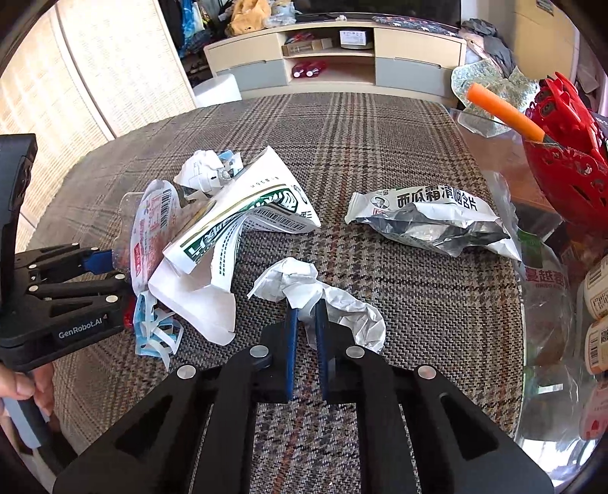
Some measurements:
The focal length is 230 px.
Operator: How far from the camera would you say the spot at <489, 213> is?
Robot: Looking through the camera, the spot at <489, 213> is about 13.2 cm away.
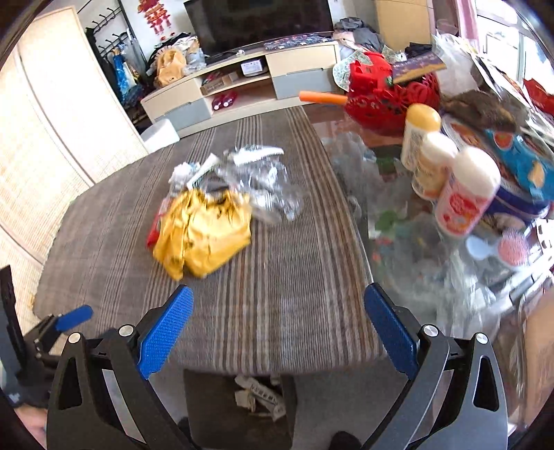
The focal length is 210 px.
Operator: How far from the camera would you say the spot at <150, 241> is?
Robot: Looking through the camera, the spot at <150, 241> is about 28.0 cm away.
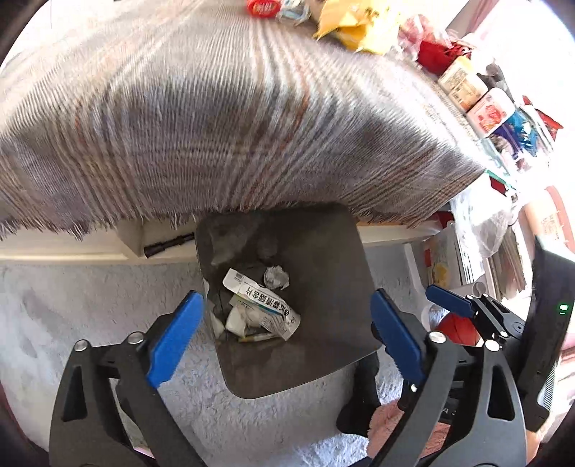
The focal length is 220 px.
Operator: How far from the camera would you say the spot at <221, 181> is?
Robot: Looking through the camera, the spot at <221, 181> is about 15.4 cm away.
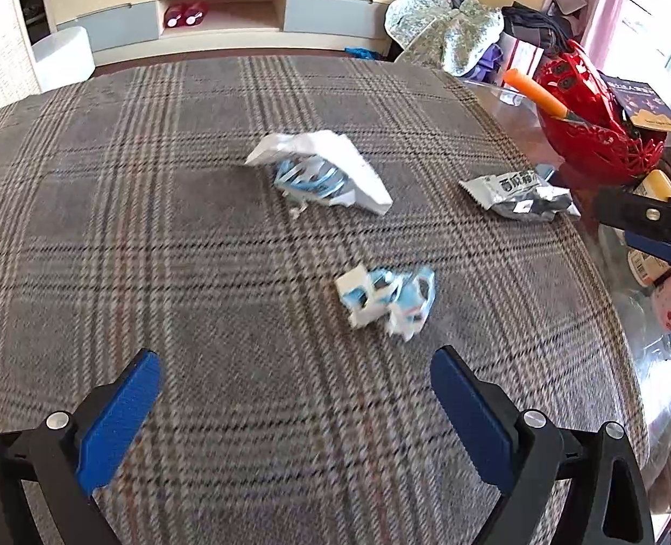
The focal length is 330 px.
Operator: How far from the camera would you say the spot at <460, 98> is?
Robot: Looking through the camera, the spot at <460, 98> is about 35.5 cm away.
